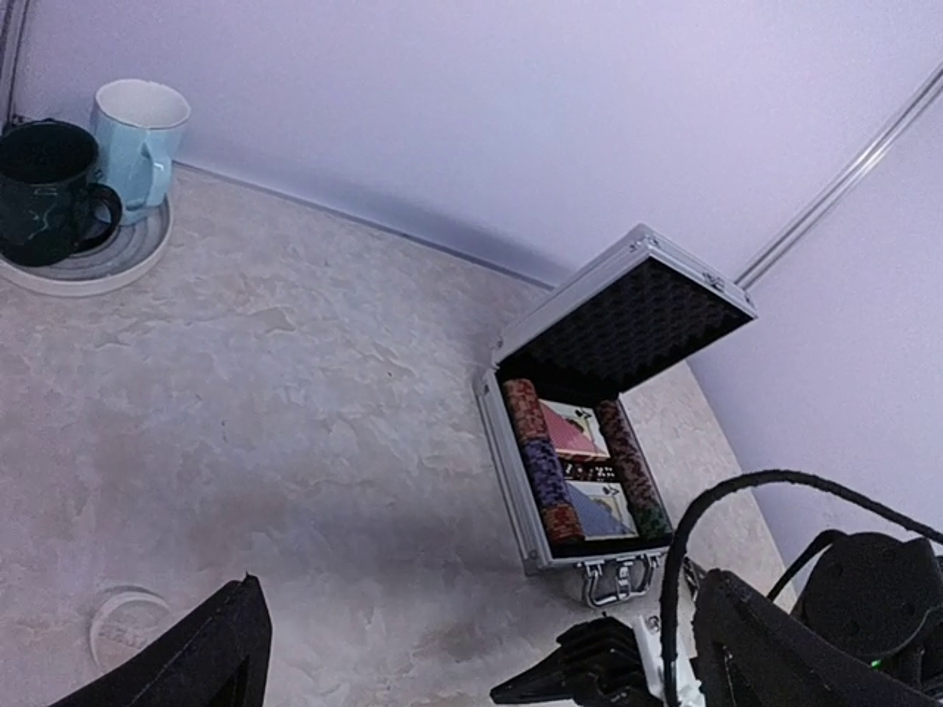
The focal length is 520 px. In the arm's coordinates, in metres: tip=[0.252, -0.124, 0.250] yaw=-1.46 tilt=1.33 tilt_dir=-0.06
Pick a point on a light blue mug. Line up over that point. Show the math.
Light blue mug: at (155, 124)
Going straight down, the gripper lands at: (240, 703)
Offset right in the image: about -0.216 m
Offset up in the image: about 0.344 m
Image right, in the arm's axes = (cos(yaw), sin(yaw)) = (cos(-1.46), sin(-1.46)) = (0.111, -0.994)
Image up, in the arm's axes = (-sin(yaw), cos(yaw)) = (0.994, 0.111)
Move = offset right * image right + offset up * image up = -0.216 * (0.111, -0.994) + 0.344 * (0.994, 0.111) = (0.318, 0.253) m
Goal = tip + move = (0.252, -0.124) + (0.318, 0.253) = (0.570, 0.129) m
Length of the move = sqrt(0.318^2 + 0.253^2) = 0.406 m
Already lined up (within 0.02 m)? 0.406 >= 0.02, so no
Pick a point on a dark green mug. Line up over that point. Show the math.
Dark green mug: at (50, 198)
Going straight down, the gripper lands at: (240, 703)
Offset right in the image: about -0.240 m
Offset up in the image: about 0.235 m
Image right, in the arm's axes = (cos(yaw), sin(yaw)) = (cos(-1.46), sin(-1.46)) = (0.111, -0.994)
Image up, in the arm's axes = (-sin(yaw), cos(yaw)) = (0.994, 0.111)
Move = offset right * image right + offset up * image up = -0.240 * (0.111, -0.994) + 0.235 * (0.994, 0.111) = (0.207, 0.265) m
Goal = tip + move = (0.252, -0.124) + (0.207, 0.265) = (0.459, 0.141) m
Length of the move = sqrt(0.207^2 + 0.265^2) = 0.336 m
Already lined up (within 0.02 m)? 0.336 >= 0.02, so no
